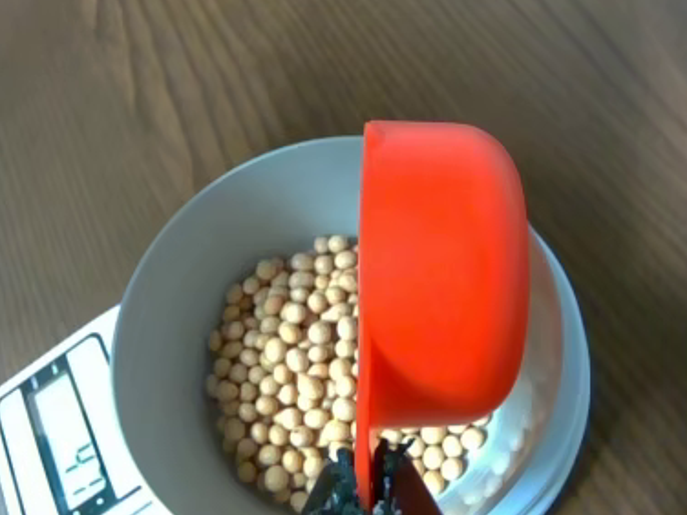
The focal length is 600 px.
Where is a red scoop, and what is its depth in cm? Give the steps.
Location: (443, 210)
Opposite edges: (361, 313), (527, 316)
Size in the image = √((527 - 361)² + (316 - 313)²) = 166 px
Physical size ≈ 2.7 cm
Distance from the camera = focal length × physical size / size in the image = 600 × 2.7 / 166 = 9.8 cm
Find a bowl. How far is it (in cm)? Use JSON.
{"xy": [285, 199], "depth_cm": 19.2}
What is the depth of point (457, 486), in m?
0.17
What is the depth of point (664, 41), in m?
0.27
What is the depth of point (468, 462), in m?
0.17
